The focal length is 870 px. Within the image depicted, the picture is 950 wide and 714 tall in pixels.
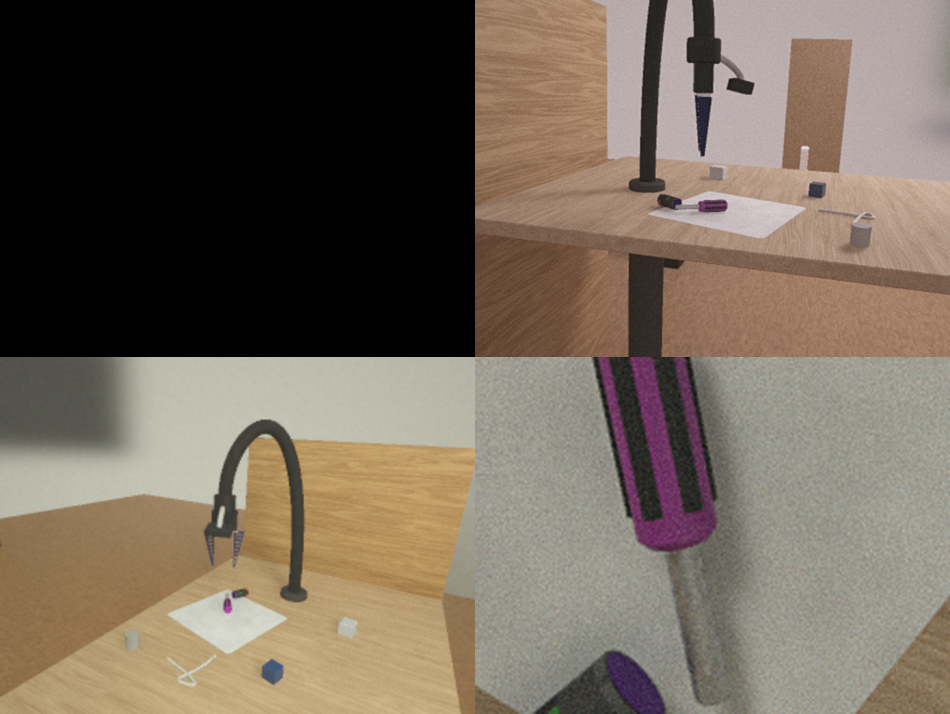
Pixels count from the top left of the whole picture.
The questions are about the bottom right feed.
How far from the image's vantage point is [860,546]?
0.251m

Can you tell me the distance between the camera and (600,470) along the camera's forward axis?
24.9 centimetres

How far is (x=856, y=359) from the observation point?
237 mm

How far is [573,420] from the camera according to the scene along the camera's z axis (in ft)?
0.807

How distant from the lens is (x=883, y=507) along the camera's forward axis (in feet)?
0.814
